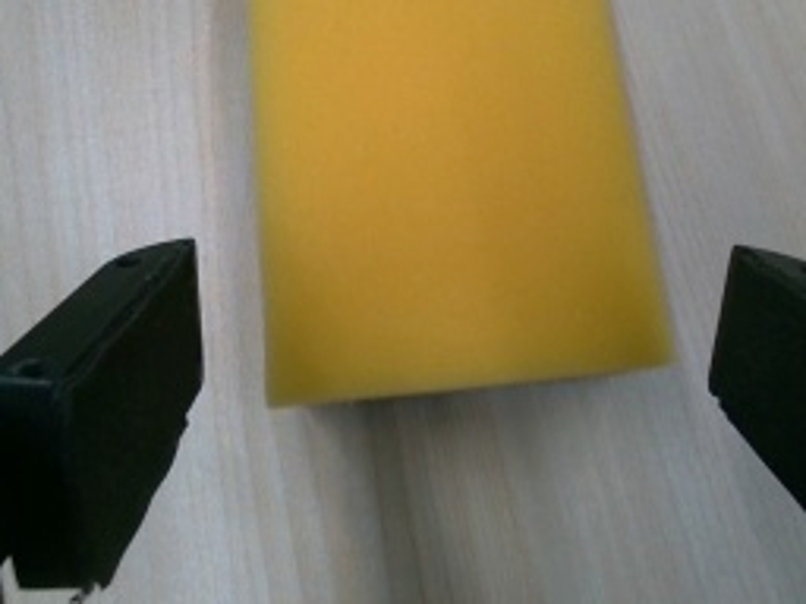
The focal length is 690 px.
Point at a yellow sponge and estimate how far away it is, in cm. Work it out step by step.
Position in the image: (461, 272)
Edge pixels: (257, 130), (625, 109)
Apparent span = sqrt((625 - 257)^2 + (130 - 109)^2) = 369 px
Physical span: about 6.9 cm
Distance from the camera = focal length * physical span / apparent span = 690 * 6.9 / 369 = 12.9 cm
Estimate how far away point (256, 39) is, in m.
0.133
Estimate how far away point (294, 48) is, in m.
0.130
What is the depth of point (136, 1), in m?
0.169
